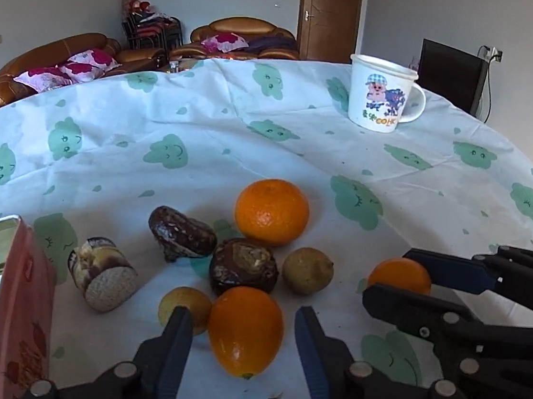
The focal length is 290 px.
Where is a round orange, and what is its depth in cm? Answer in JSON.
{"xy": [271, 212], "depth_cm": 17.4}
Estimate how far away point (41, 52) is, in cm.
183.2
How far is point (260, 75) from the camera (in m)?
0.366
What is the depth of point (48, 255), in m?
0.176
